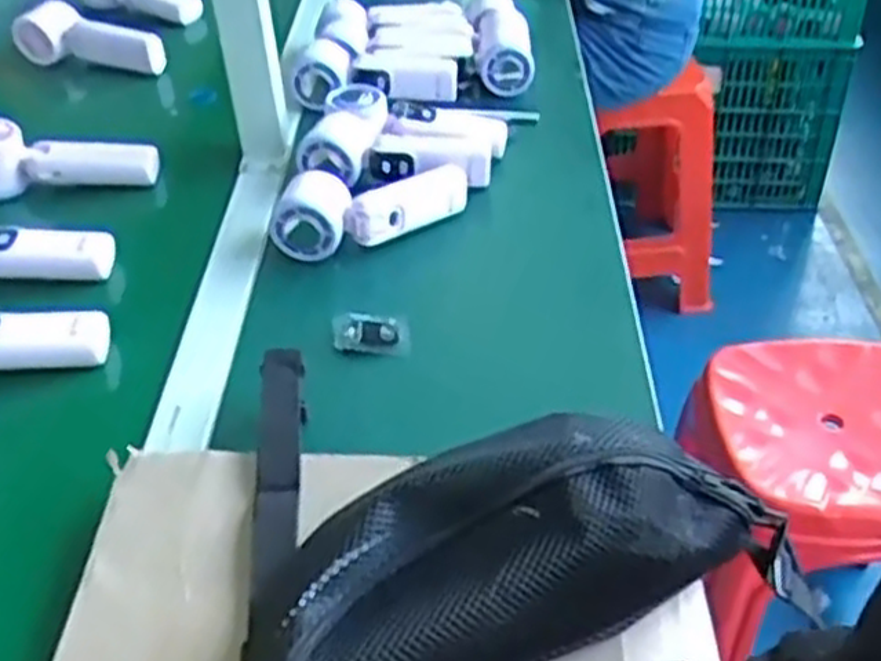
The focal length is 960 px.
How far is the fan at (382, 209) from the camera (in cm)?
80.5
